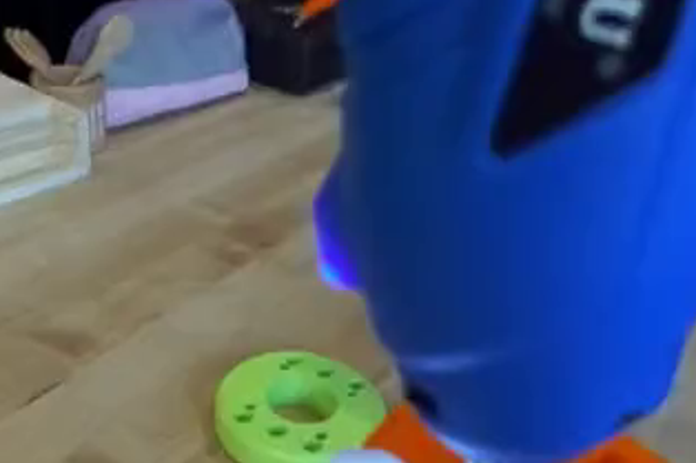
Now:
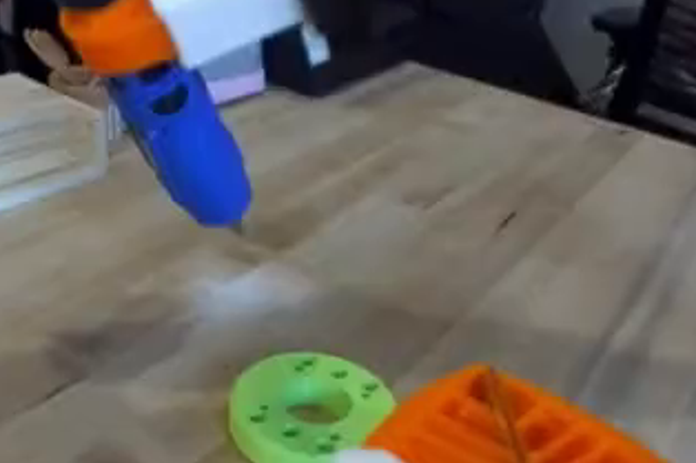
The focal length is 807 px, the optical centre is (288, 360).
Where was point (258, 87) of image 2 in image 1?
[240, 86]
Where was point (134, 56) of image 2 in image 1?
moved
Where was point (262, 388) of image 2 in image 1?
[248, 388]
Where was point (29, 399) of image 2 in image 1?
[14, 402]
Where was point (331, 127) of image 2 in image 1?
[315, 125]
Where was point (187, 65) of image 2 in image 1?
moved
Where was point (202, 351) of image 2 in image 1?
[188, 351]
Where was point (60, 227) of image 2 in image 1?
[44, 227]
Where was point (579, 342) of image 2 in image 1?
hidden
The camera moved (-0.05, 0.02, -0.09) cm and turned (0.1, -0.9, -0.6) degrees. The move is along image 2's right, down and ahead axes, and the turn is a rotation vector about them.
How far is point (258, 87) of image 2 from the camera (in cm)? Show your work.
Same point in image 1: (240, 86)
Lens distortion: small
Without the rotation = (240, 86) rotated by (-0.1, 0.9, 0.6) degrees = (256, 87)
Parallax in x = 256 - 258 = -2 px, too small to triangulate
Depth by eye ≈ 86.3 cm
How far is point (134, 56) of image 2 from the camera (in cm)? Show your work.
Same point in image 1: it moved, so can't triangulate
Depth by eye ≈ 30.3 cm
